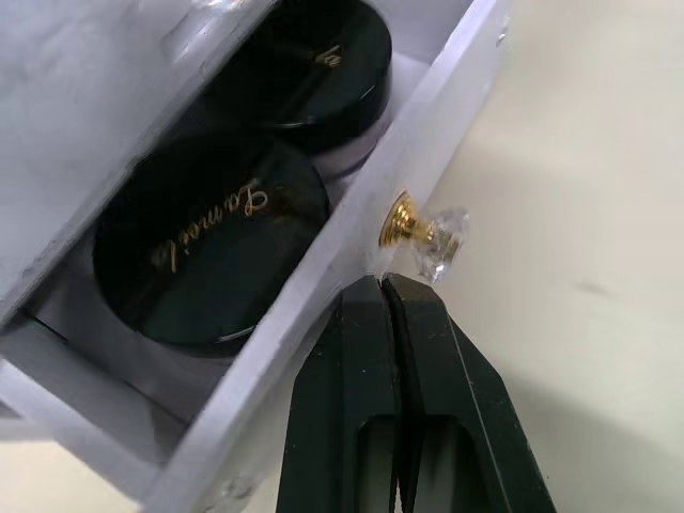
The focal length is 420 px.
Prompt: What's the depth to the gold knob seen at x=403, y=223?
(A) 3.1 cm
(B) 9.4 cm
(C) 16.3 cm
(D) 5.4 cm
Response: B

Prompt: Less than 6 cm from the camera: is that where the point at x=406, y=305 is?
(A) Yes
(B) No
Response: B

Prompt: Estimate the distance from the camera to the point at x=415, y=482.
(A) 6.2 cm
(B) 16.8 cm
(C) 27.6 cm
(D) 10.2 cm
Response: A

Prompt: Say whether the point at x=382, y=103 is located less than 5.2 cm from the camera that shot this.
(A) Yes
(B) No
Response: B

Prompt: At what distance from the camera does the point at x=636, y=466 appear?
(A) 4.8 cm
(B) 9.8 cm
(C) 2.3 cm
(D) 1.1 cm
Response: B

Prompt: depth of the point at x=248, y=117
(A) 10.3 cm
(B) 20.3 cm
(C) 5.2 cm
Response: A

